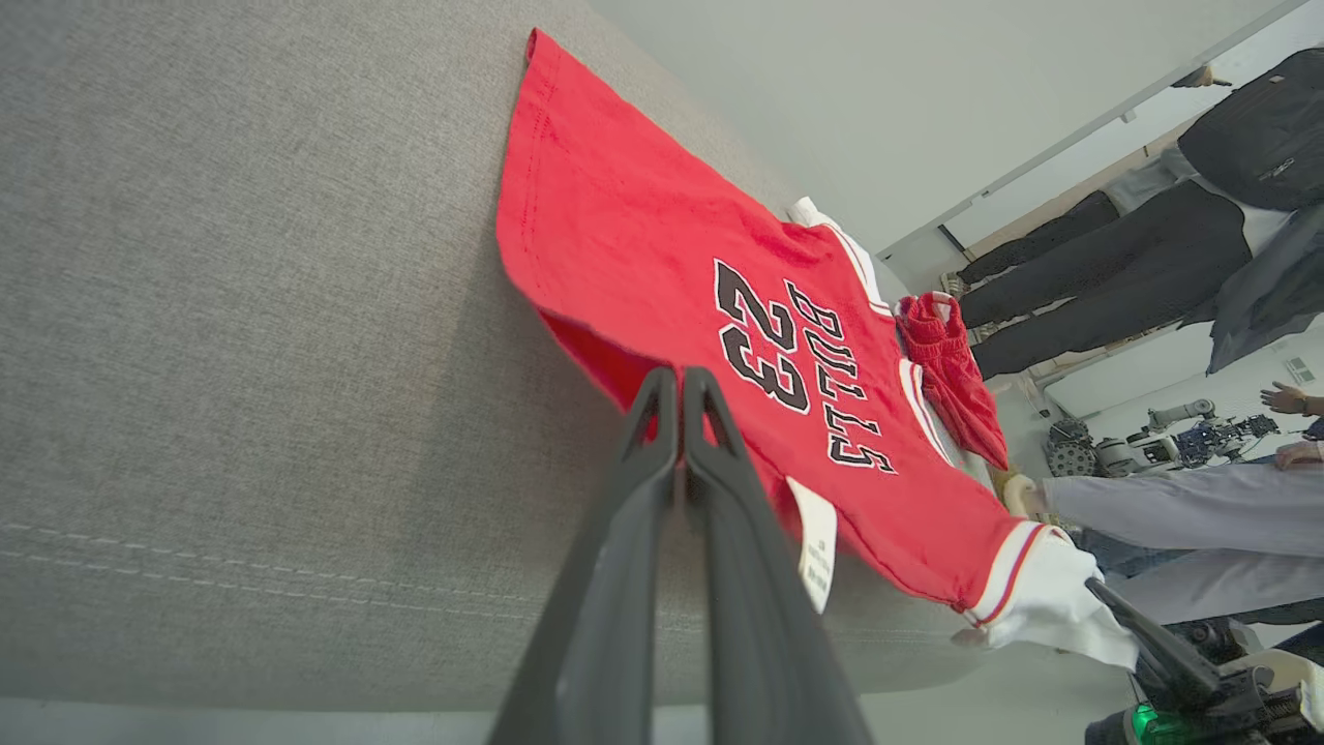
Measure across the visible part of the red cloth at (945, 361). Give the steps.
Actual size ≈ 17.6 cm
Edges: (920, 296), (981, 455)
Apparent size = √((981 − 920)² + (455 − 296)²) = 170 px
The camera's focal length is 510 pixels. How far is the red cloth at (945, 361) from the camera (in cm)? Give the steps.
Depth = focal length × actual size ÷ apparent size = 510 × 17.6 ÷ 170 = 52.8 cm
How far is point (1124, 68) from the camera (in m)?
0.702
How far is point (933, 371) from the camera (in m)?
0.489
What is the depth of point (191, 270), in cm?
14.7
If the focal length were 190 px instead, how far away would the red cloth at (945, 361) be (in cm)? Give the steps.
Depth = focal length × actual size ÷ apparent size = 190 × 17.6 ÷ 170 = 19.7 cm
